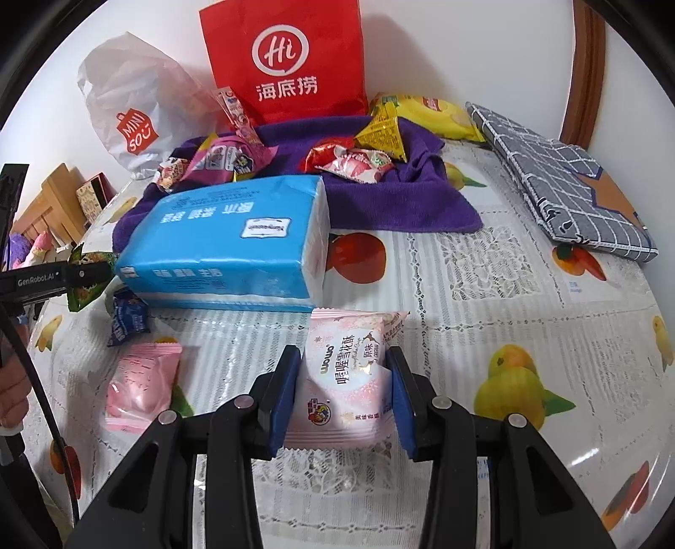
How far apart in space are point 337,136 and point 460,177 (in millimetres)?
182

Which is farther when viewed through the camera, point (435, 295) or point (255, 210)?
point (435, 295)

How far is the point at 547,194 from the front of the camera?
194 millimetres

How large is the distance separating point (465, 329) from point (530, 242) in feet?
0.401

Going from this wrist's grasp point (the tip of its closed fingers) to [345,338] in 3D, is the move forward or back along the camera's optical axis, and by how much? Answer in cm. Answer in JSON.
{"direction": "back", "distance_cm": 2.2}

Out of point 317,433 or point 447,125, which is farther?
point 447,125

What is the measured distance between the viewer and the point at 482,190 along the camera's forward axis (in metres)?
0.242

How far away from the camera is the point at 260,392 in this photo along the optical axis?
0.082m

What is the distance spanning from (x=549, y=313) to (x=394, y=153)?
0.222 metres

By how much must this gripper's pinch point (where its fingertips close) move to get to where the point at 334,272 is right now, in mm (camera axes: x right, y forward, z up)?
(-7, 59, 47)

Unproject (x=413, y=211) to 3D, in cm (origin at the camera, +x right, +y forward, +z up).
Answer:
(5.6, 19.8, 6.1)

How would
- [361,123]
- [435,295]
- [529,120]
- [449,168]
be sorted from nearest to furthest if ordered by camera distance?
1. [435,295]
2. [449,168]
3. [361,123]
4. [529,120]

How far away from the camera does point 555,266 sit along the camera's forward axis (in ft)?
0.569

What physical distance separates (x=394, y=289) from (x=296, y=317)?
6.9 centimetres

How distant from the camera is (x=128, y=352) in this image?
0.152 metres

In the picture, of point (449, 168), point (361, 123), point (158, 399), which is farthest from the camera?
point (361, 123)

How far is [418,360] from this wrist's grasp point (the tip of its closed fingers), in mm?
46

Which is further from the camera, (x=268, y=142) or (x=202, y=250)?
(x=268, y=142)

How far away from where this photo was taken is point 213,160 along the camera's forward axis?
22.2 centimetres

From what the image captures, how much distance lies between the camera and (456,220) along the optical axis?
8.04 inches

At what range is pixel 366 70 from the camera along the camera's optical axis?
34.3cm

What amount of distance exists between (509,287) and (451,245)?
58 millimetres

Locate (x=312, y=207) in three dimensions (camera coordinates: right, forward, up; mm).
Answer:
(-18, 147, 46)

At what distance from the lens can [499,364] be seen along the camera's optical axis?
0.135 meters

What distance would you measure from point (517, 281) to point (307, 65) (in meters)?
0.358

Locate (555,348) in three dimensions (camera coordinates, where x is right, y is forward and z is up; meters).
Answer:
(0.149, 0.134, -0.043)

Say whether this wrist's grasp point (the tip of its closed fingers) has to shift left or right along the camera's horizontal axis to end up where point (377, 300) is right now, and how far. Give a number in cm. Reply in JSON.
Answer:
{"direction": "right", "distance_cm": 2.2}
